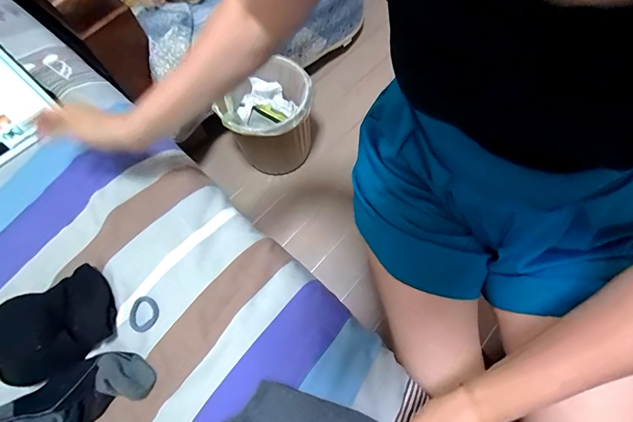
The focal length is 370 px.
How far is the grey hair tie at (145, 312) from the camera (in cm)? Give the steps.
Edge pixels: (144, 295), (144, 332)
Actual size ≈ 4.5 cm
Apparent size = 332 - 295 = 37 px
Depth = focal length × actual size / apparent size = 370 × 4.5 / 37 = 45.0 cm
